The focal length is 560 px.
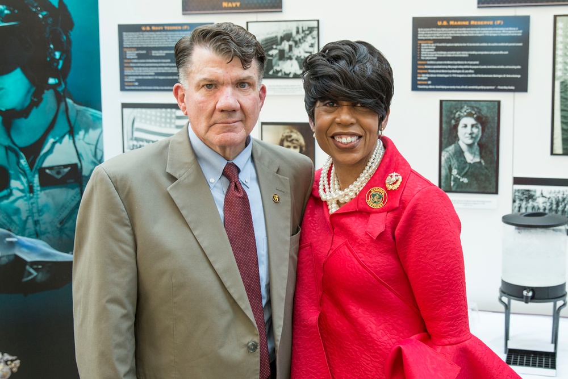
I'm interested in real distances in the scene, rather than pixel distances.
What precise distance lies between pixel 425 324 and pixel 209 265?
78cm

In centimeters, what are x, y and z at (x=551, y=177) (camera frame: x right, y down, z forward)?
(171, -8, 358)

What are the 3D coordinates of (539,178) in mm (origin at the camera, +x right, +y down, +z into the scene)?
(1639, -69, 3586)

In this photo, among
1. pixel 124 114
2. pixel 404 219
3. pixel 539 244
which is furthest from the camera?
pixel 124 114

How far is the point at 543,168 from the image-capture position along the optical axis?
11.8 ft

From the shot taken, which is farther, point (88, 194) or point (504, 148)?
point (504, 148)

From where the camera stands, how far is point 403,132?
378 centimetres

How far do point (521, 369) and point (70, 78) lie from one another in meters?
3.19

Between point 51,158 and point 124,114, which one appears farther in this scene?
point 124,114

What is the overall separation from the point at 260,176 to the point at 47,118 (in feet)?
5.86

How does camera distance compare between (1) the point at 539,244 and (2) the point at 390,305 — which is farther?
(1) the point at 539,244

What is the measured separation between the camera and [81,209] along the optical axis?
1915mm

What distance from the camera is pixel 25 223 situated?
3.36 meters

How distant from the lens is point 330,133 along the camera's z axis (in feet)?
6.71

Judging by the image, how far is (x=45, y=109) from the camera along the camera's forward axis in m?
3.35

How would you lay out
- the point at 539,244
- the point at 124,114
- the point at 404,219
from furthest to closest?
the point at 124,114 → the point at 539,244 → the point at 404,219

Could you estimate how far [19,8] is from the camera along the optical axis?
3.18 metres

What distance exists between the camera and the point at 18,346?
3328mm

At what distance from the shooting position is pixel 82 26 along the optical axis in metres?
3.61

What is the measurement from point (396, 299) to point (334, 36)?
93.2 inches

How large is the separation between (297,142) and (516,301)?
1.86 m

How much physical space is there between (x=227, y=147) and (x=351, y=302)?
0.73m

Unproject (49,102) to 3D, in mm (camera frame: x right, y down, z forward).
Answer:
(-1411, -522, 3363)
